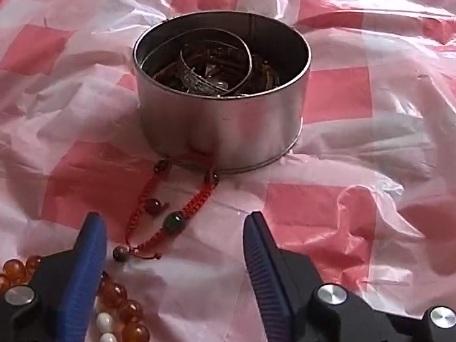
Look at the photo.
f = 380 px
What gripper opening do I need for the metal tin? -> About 3.4 inches
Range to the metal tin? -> About 7.2 inches
